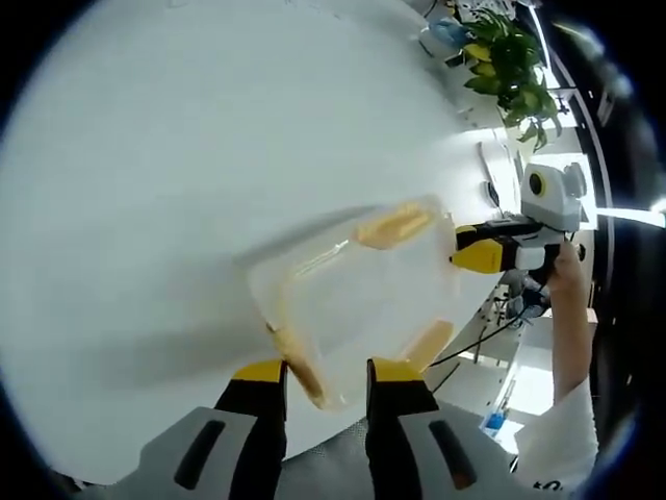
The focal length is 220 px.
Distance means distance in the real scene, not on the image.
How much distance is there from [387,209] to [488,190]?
1.501 feet

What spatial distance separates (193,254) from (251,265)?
0.146ft

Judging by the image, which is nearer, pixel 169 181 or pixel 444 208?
pixel 169 181

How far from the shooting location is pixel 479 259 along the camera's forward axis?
166 millimetres

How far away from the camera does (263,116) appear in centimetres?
15.3

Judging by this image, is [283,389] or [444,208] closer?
[283,389]

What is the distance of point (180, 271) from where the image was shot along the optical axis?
126 mm

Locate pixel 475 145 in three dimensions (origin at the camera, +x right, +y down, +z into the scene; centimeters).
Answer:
(40.0, -31.0, 45.6)

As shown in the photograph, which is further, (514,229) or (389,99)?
(389,99)

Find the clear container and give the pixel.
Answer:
[359, 302]

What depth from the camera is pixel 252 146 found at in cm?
15.1

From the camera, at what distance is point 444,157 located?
0.328 metres

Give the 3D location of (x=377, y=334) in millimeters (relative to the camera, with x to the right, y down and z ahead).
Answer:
(48, 81, 216)

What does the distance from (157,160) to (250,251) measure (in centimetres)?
10.2

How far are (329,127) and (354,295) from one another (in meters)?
0.165

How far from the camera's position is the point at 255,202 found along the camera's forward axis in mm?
156

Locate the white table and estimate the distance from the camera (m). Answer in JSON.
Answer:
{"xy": [187, 156], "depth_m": 0.123}

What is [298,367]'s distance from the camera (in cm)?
10.6

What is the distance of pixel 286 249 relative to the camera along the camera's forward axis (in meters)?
0.172
